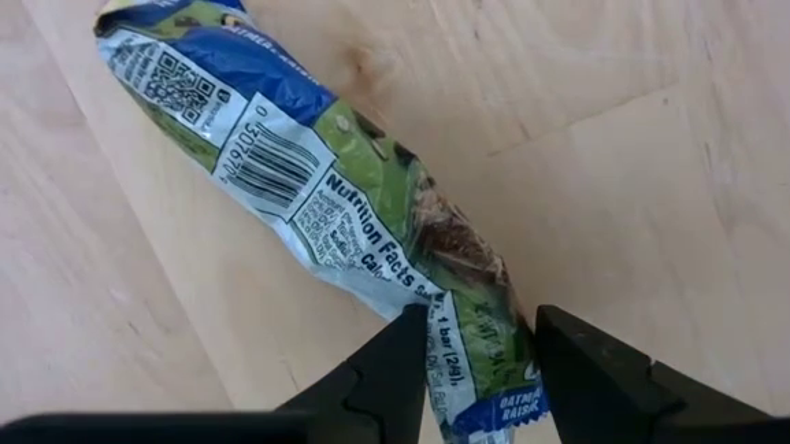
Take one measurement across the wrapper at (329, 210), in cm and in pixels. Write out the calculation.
Physical size ~ 3.3 cm
Edges: (288, 247), (402, 147)
Size in the image = sqrt((402 - 288)**2 + (247 - 147)**2) = 152 px
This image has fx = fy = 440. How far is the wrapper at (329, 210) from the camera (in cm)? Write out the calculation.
Distance = focal length * physical size / size in the image = 440 * 3.3 / 152 = 9.6 cm
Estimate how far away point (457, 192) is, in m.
0.109
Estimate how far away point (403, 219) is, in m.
0.091
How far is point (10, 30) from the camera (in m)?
0.112
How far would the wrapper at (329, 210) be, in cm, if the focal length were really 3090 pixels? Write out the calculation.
Distance = focal length * physical size / size in the image = 3090 * 3.3 / 152 = 67.1 cm
